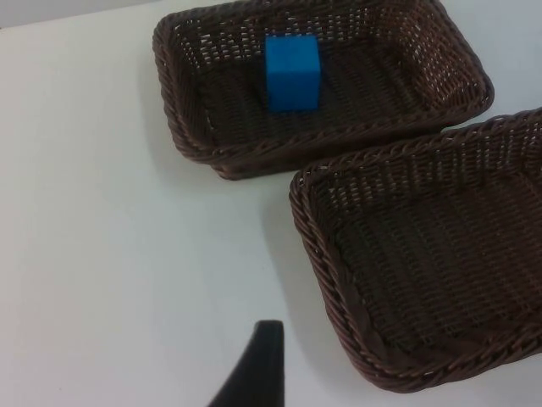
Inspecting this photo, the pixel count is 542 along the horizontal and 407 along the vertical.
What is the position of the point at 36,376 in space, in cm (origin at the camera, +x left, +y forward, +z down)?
(18.0, 39.7, 12.3)

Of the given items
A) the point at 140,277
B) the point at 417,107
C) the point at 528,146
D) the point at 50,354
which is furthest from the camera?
the point at 417,107

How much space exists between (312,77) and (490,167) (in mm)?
183

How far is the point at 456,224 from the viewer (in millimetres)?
461

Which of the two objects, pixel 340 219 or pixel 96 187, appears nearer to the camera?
pixel 340 219

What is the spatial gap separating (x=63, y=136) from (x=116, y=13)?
191mm

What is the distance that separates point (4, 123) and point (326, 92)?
0.327 meters

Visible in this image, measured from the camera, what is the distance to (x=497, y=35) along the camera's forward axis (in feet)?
2.018

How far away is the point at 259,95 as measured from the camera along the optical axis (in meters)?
0.533

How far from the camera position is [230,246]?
18.05 inches

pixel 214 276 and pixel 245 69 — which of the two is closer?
pixel 214 276

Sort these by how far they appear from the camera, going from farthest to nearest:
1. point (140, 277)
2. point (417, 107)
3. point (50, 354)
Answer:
point (417, 107), point (140, 277), point (50, 354)

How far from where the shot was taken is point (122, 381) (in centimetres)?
39.6

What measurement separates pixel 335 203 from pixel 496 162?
15.5cm

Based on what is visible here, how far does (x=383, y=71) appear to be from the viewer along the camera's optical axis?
21.91 inches

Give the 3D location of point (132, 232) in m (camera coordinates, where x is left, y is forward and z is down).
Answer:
(0.126, 0.464, 0.017)

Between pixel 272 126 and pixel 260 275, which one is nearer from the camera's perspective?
pixel 260 275

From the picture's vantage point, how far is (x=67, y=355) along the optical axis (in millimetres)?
405

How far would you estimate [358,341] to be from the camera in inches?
4.04

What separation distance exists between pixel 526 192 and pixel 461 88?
113 millimetres

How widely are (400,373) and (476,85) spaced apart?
0.279 meters

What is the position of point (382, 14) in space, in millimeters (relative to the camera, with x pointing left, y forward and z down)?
(-116, 561, -212)

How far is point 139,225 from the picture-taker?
1.536 ft
